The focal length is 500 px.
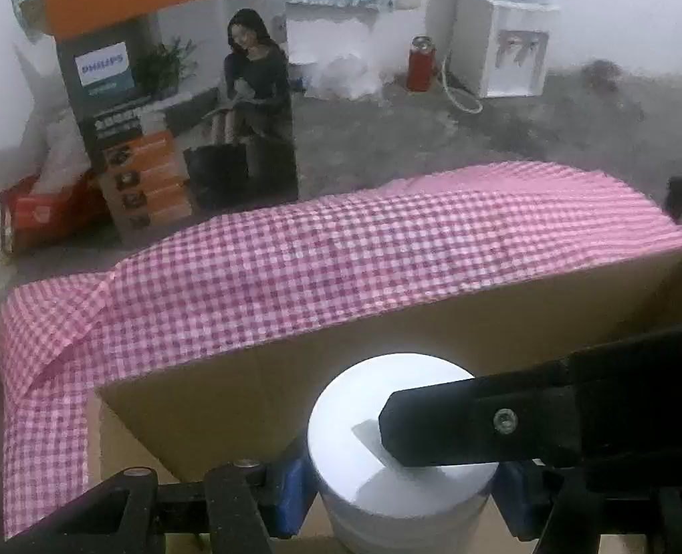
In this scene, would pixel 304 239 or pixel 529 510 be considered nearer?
pixel 529 510

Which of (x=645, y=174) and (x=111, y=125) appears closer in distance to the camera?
(x=111, y=125)

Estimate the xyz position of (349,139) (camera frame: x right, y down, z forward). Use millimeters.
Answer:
(17, -384, 1368)

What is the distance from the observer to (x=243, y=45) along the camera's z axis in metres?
0.872

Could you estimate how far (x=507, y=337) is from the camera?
233 millimetres

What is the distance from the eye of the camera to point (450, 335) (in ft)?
0.717

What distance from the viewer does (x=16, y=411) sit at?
0.281m

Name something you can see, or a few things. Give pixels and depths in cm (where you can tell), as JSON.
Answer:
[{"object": "open cardboard box", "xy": [471, 325], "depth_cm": 21.8}, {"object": "water dispenser", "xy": [511, 31]}, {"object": "white round jar", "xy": [369, 419], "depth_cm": 11.9}, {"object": "pink checked cloth", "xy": [337, 265], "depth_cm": 34.8}, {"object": "printed carton", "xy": [177, 105], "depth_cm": 90.3}]

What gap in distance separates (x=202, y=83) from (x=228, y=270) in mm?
698

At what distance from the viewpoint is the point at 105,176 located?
93.5 cm

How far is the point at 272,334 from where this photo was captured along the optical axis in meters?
0.331

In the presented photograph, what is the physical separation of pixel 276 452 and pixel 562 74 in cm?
194.7

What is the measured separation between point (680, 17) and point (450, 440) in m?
2.363

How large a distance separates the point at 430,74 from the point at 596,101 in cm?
63.7

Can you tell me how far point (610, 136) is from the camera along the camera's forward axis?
1.429 meters

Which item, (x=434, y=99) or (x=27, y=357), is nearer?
(x=27, y=357)

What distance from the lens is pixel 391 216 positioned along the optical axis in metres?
0.369

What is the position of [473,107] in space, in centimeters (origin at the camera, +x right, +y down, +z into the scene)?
(40.5, -54.6, 149.9)
